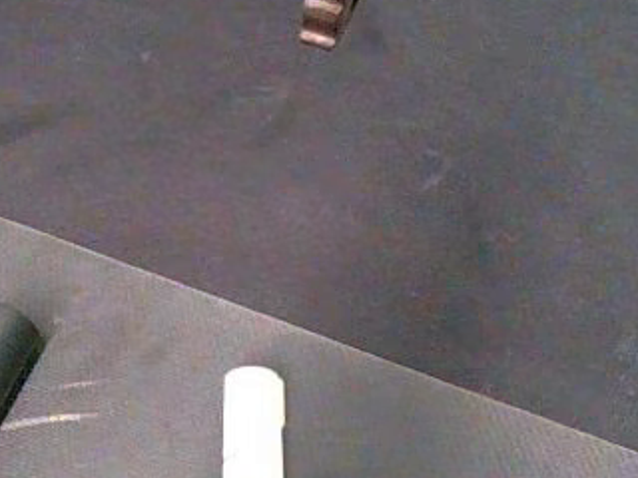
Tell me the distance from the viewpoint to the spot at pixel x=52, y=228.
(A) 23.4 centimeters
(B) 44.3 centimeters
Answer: (A) 23.4 centimeters
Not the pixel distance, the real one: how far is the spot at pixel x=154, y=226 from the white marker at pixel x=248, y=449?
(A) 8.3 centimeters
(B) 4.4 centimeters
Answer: (A) 8.3 centimeters
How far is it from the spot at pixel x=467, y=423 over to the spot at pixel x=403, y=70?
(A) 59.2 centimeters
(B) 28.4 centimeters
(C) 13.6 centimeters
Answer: (C) 13.6 centimeters
